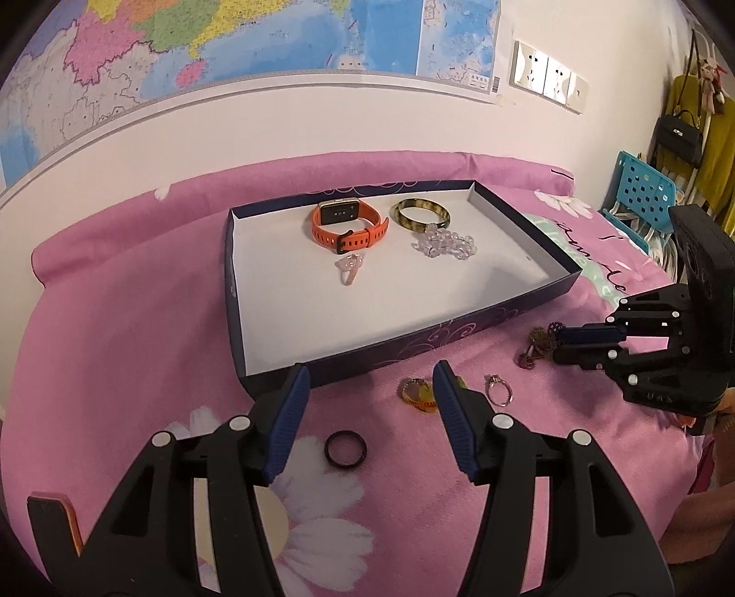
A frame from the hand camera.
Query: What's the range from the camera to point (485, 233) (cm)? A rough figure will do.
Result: 29 cm
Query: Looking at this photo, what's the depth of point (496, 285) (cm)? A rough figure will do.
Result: 23 cm
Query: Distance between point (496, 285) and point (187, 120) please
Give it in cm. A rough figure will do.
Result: 37 cm
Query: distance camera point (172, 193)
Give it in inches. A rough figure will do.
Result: 10 in
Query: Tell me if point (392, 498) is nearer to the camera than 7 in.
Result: yes
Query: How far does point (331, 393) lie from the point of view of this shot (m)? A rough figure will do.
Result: 0.16 m
